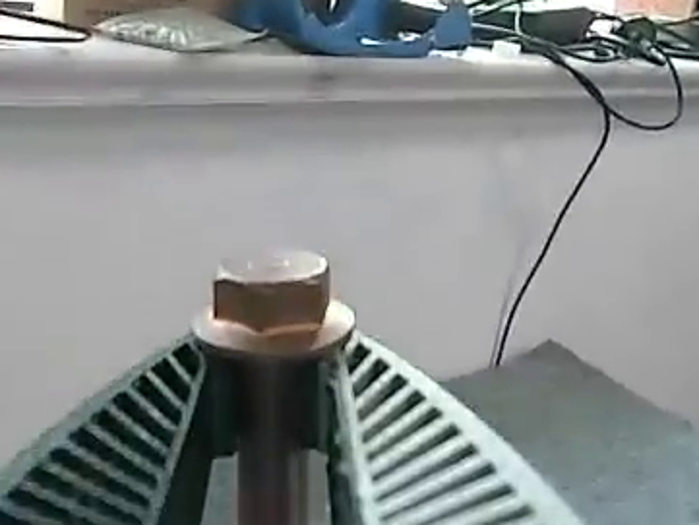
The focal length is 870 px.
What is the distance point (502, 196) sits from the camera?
2.328ft

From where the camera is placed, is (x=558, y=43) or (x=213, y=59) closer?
(x=213, y=59)

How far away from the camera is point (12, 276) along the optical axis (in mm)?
452

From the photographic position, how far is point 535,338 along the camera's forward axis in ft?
2.653

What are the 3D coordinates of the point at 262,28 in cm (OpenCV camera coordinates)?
(-5.3, -14.4, 52.7)

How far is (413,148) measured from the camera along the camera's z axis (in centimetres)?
62.3

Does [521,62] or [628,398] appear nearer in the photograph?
[521,62]

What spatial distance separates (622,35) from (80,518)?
80.5 centimetres

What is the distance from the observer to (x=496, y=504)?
0.297ft

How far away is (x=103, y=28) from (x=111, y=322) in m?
0.168

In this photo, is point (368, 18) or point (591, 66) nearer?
point (368, 18)

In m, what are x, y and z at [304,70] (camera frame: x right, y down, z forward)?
(-0.026, -0.113, 0.508)

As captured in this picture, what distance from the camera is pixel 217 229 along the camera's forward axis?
0.531 meters

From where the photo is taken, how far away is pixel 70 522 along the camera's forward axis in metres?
0.088

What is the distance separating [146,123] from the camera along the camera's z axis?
472 mm

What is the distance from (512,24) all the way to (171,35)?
1.184 ft

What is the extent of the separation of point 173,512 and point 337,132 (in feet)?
1.596

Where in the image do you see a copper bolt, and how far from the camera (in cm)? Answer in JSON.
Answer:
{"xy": [266, 425], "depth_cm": 11.7}
